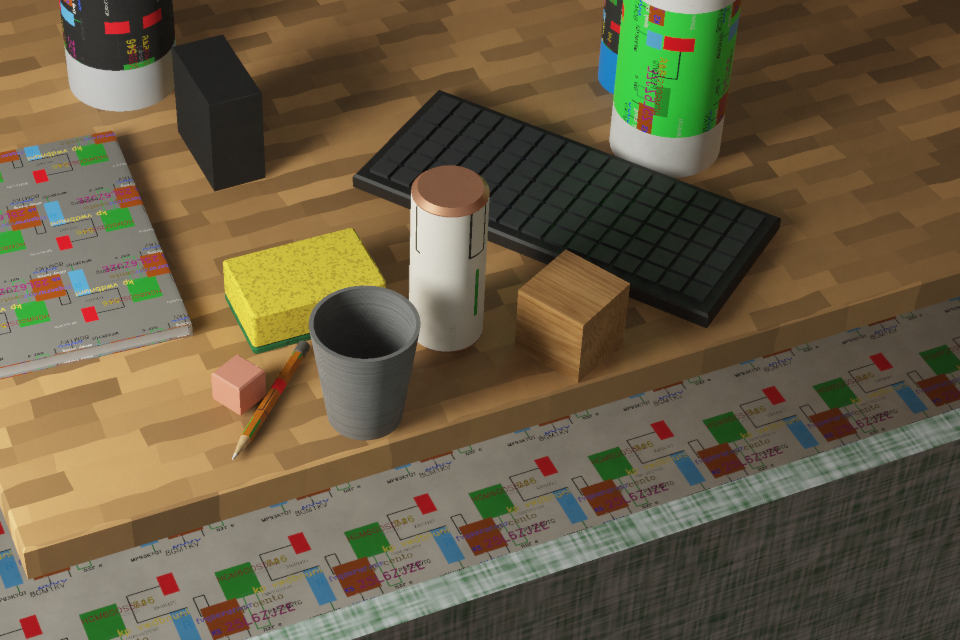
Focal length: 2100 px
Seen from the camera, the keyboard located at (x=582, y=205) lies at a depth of 1.59 meters.
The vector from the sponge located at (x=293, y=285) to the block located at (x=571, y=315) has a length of 0.20 meters.
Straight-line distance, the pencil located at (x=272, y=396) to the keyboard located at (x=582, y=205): 0.30 meters.
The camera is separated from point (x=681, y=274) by 1.54 meters.
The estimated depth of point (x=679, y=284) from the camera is 1.53 meters.
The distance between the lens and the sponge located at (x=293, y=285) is 1.48 meters.
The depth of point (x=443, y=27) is 1.78 meters.
